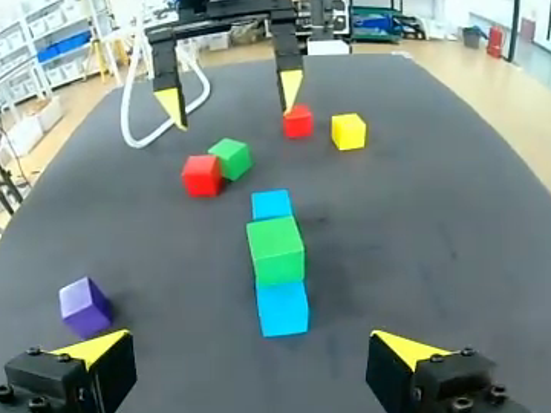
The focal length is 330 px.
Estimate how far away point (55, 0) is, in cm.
276.7
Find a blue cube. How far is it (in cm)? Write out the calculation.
Location: (280, 303)
Edges: (259, 312), (308, 306)
Size in pixels = √((308 − 259)² + (312 − 306)²) = 49 px
True size ≈ 2.9 cm
Depth = focal length × true size ÷ size in pixels = 330 × 2.9 ÷ 49 = 19.5 cm
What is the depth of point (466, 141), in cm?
34.7
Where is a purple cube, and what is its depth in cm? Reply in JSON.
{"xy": [84, 306], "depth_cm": 20.0}
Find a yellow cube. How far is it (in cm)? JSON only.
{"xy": [349, 127], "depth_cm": 33.4}
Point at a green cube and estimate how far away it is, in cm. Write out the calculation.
Location: (274, 240)
Edges: (271, 218), (282, 283)
Size in pixels = √((282 − 271)² + (283 − 218)²) = 66 px
True size ≈ 4.0 cm
Depth = focal length × true size ÷ size in pixels = 330 × 4.0 ÷ 66 = 20.0 cm
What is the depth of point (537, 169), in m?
1.444
